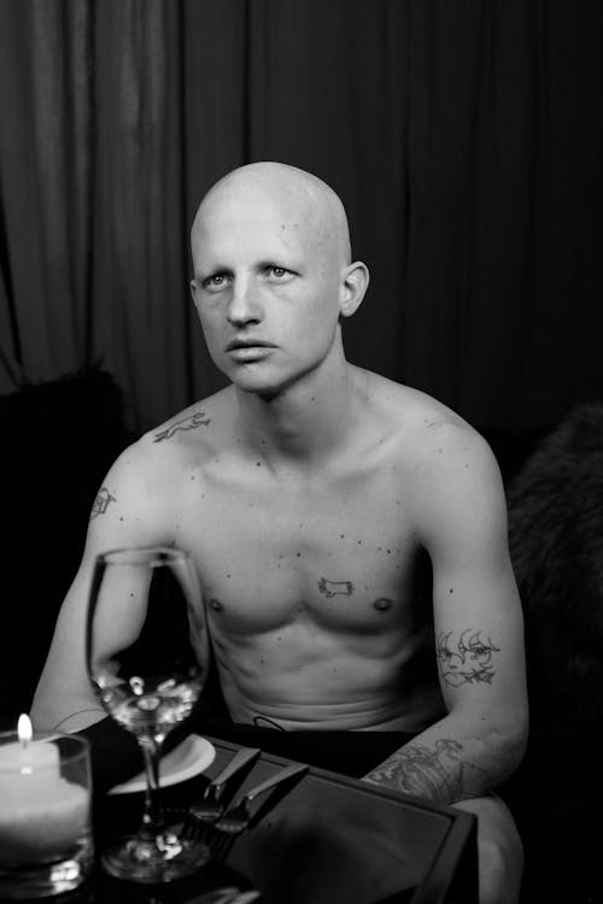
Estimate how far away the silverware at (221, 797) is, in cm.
103.0
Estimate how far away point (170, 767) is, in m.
1.067
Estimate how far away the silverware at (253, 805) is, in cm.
101.1
